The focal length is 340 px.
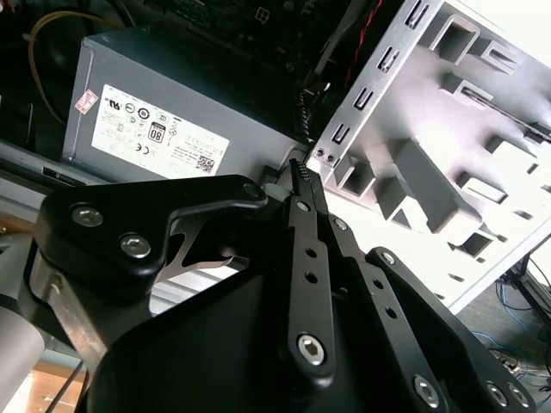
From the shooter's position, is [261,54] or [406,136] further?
[406,136]

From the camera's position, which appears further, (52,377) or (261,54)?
(52,377)

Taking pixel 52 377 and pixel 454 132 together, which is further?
pixel 52 377

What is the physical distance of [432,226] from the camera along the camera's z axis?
0.852 ft

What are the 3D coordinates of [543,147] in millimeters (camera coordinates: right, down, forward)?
(285, -59, 356)

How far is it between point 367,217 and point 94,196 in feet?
1.231

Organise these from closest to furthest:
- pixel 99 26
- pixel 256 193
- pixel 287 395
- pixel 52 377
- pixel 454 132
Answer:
pixel 287 395 → pixel 256 193 → pixel 99 26 → pixel 454 132 → pixel 52 377

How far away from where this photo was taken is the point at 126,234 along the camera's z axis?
7.7 centimetres

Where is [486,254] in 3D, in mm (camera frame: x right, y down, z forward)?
(282, 67, 449)

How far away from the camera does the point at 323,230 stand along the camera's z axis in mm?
125

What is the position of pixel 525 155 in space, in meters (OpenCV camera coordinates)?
(0.264, -0.051, 0.355)

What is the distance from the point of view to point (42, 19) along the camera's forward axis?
26.7cm

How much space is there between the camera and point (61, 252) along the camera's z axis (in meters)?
0.071

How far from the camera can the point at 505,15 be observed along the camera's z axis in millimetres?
299

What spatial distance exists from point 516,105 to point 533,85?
21 millimetres

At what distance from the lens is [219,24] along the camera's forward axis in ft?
0.988

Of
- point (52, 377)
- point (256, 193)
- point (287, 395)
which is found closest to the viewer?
point (287, 395)

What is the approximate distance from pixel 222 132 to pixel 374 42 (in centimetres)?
9.7

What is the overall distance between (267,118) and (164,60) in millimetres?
73

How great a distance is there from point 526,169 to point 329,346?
0.403 meters

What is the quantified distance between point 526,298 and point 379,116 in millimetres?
1066

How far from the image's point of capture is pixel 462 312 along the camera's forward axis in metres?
1.663

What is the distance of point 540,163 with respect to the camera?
0.360 meters
